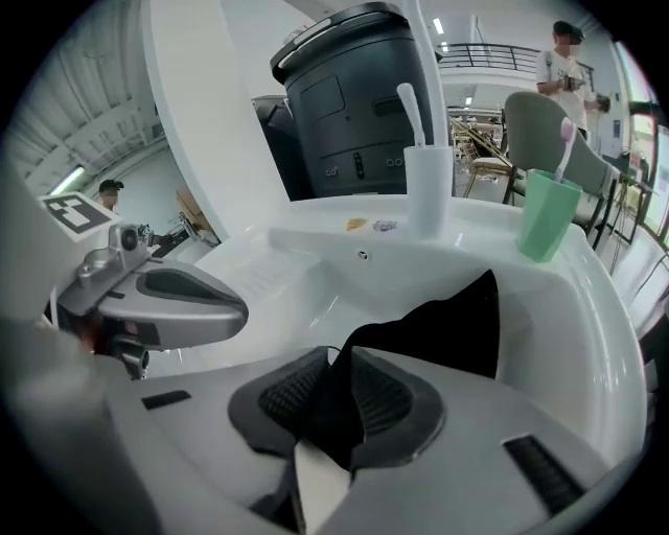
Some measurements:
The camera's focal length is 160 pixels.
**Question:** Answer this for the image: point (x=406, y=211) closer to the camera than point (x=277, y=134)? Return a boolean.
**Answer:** True

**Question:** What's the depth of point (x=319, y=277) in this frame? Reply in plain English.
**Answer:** It's roughly 31.8 centimeters from the lens.

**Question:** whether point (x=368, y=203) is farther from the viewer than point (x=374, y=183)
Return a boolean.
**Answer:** False

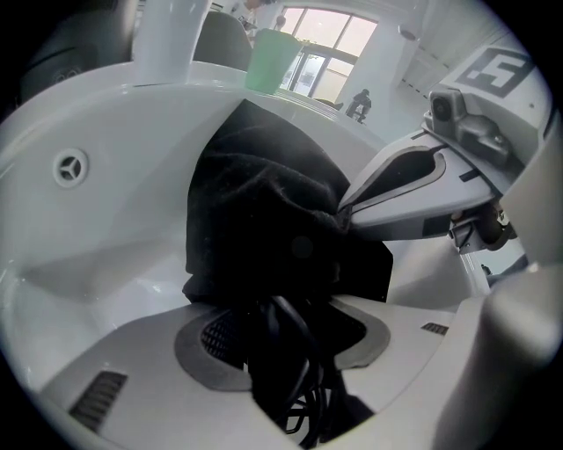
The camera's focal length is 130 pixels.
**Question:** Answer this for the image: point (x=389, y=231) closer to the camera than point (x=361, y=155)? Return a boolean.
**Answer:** True

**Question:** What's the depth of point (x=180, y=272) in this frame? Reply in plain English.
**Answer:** It's roughly 12.0 centimeters from the lens.

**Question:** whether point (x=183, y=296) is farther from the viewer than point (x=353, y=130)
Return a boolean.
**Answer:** False

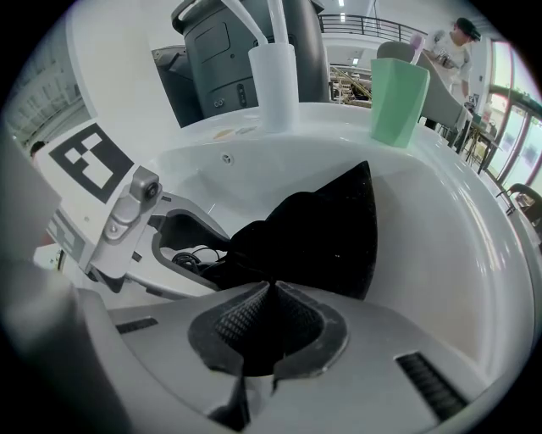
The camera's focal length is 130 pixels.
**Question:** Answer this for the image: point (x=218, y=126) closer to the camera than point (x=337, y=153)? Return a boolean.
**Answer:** False

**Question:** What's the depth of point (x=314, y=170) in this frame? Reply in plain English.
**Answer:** It's roughly 15.9 centimeters from the lens.

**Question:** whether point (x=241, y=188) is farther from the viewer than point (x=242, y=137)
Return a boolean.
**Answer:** True

